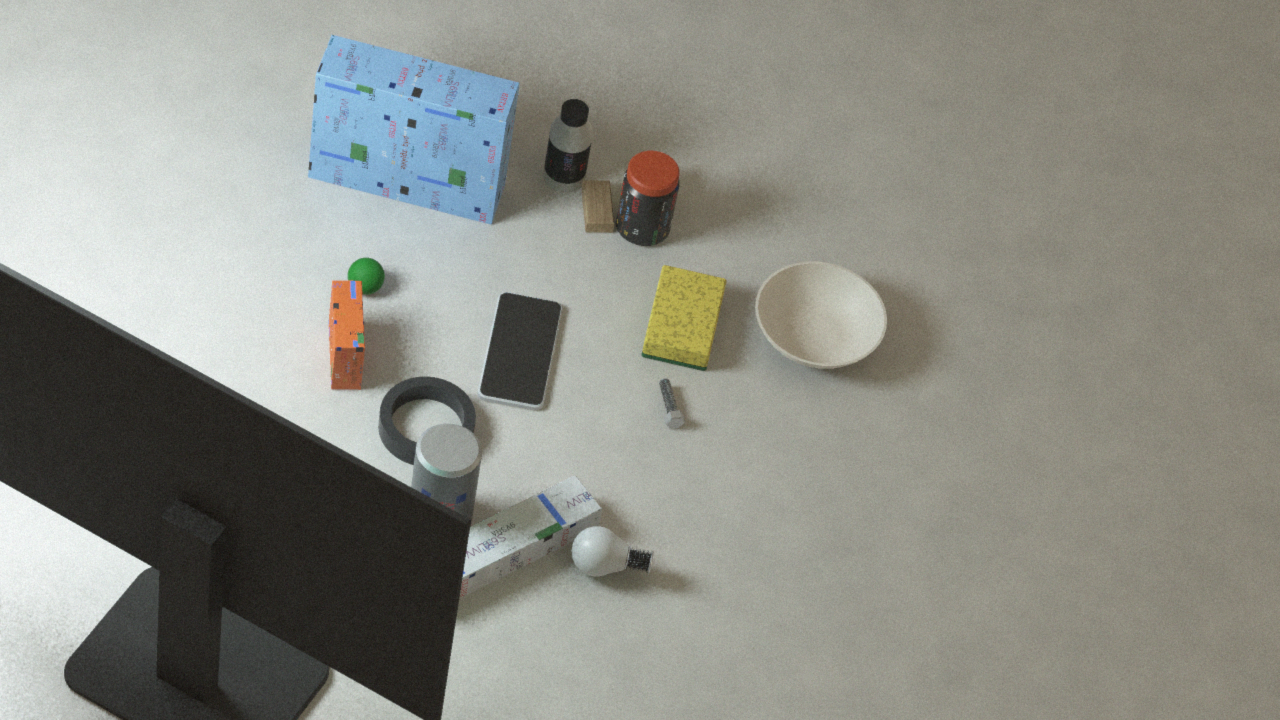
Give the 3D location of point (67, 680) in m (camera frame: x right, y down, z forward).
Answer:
(-0.555, 0.311, 3.356)

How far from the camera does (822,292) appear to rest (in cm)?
376.9

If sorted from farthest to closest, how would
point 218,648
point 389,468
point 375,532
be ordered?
point 389,468 → point 218,648 → point 375,532

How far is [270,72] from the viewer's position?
3.88 metres

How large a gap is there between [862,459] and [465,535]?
2.571 ft

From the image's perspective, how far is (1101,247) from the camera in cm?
387.9

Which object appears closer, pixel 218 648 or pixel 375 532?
pixel 375 532

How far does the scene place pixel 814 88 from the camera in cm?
397.3

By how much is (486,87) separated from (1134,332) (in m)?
0.76

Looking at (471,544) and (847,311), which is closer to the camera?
(471,544)

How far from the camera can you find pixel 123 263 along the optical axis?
12.106 ft

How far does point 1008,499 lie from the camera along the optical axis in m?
3.65

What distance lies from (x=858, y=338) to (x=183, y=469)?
89.7cm

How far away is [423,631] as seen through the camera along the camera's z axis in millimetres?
3112

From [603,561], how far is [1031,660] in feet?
1.47

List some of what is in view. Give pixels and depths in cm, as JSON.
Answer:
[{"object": "can", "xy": [448, 466], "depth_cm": 342.9}]

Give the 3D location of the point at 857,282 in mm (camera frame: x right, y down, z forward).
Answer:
(236, -84, 3757)

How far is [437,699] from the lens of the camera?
3180 millimetres
